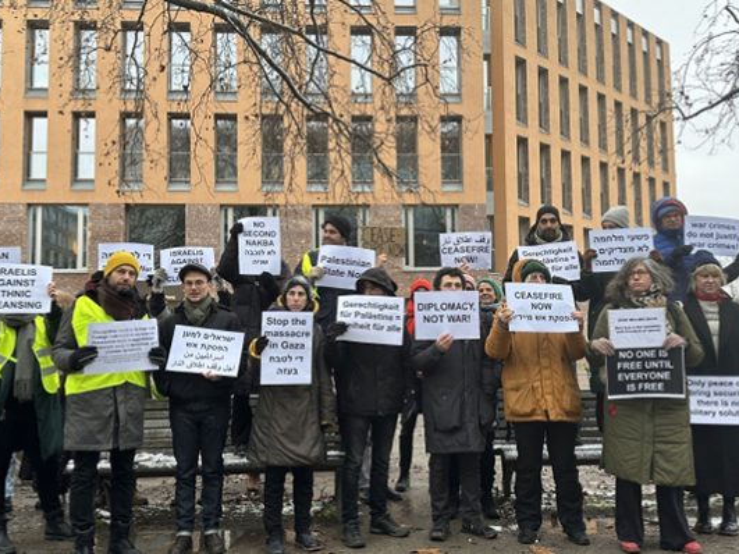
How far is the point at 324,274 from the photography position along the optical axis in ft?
23.1

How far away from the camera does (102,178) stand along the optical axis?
99.4 ft

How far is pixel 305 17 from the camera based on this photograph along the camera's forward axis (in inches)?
473

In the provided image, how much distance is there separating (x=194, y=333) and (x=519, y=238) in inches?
1157

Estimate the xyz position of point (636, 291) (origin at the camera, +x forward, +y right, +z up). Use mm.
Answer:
(5896, 1985, -109)

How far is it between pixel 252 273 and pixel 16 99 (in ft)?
89.4

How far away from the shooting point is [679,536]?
5.72m

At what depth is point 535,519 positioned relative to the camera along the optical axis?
19.6 feet

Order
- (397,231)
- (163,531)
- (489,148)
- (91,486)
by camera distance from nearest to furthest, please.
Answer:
(91,486) → (163,531) → (397,231) → (489,148)

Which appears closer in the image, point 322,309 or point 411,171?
point 322,309

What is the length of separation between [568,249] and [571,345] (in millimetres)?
1069

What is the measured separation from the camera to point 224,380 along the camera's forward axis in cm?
576

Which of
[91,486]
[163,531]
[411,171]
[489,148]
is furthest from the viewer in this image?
[489,148]

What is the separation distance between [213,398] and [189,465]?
1.66ft

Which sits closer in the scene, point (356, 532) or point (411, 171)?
point (356, 532)

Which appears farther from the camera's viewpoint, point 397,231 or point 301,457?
point 397,231

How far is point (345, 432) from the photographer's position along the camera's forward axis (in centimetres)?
612

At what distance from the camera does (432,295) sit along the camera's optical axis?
5.99 meters

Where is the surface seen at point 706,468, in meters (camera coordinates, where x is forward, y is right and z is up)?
(6.12, 2.60, -1.48)

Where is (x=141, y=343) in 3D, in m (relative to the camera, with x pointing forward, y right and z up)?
(5.45, -1.57, -0.45)

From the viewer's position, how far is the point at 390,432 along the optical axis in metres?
6.15

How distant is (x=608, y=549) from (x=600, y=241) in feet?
8.58

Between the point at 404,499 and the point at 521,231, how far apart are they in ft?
91.3
